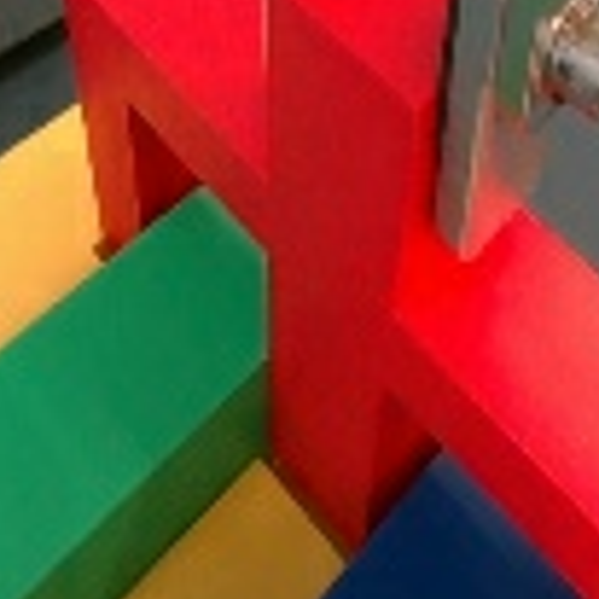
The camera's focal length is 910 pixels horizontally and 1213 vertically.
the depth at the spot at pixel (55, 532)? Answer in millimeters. 167 millimeters
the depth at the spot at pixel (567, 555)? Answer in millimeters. 139 millimeters
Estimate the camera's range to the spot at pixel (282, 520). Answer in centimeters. 20.1 centimeters
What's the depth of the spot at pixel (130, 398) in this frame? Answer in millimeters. 182 millimeters
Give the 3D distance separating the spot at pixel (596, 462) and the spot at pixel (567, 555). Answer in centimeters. 1.2 centimeters
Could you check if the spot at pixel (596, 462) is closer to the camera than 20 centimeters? yes
